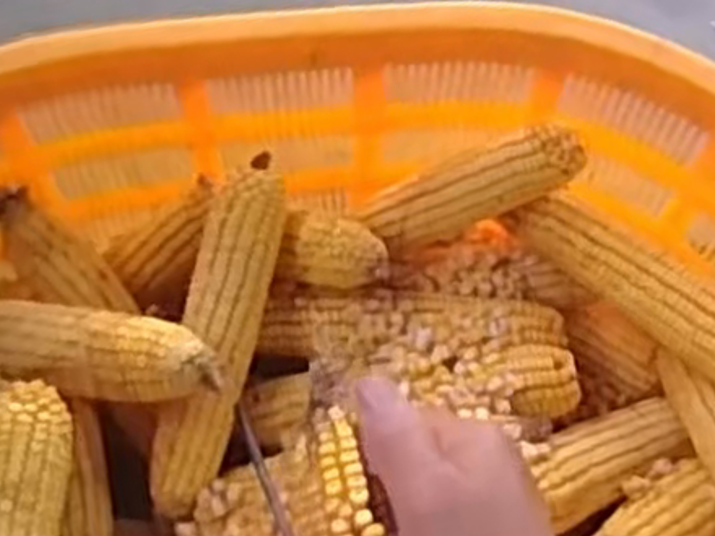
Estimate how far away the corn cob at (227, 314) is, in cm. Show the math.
Endpoints: (262, 152), (173, 521)
Physical span ≈ 21.9 cm
Apparent span = √((262 - 173)² + (521 - 152)²) = 380 px
Focal length ≈ 1130 px
Distance = focal length · physical span / apparent span = 1130 · 21.9 / 380 = 65.1 cm
